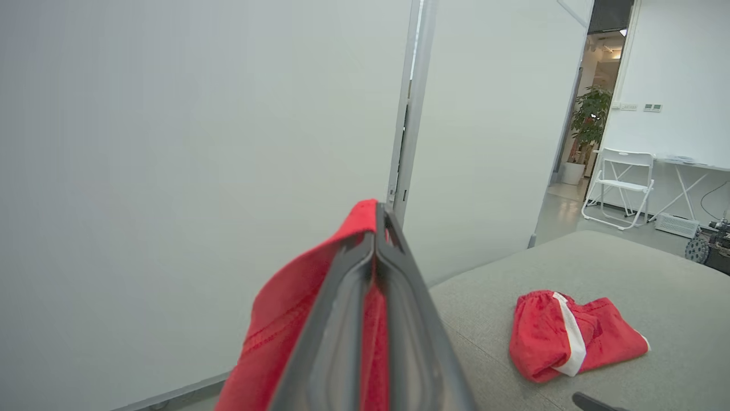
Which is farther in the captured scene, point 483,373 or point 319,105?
point 319,105

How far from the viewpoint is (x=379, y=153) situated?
2.508 ft

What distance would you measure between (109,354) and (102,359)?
0.55 inches

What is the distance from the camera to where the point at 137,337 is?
1.886 feet

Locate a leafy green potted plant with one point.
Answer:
[588,117]

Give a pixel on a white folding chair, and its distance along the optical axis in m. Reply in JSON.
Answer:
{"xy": [619, 184], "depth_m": 2.828}

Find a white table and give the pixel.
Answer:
(695,169)

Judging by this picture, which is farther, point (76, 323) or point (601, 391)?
point (76, 323)

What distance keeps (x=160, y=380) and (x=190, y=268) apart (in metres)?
0.282

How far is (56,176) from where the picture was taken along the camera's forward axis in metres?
0.418

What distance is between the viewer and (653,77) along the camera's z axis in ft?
9.028

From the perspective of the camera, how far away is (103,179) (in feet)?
1.506

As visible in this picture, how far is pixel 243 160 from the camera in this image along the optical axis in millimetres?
586

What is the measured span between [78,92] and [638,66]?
14.282 feet

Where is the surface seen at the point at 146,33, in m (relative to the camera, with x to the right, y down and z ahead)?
(-0.338, -0.254, 0.412)

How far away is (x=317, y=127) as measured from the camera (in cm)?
64.8

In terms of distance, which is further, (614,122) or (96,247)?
(614,122)

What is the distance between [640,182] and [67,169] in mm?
4029

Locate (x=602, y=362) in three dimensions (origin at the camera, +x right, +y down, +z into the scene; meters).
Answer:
(0.362, 0.251, 0.411)

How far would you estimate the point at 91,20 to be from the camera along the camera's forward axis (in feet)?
1.205
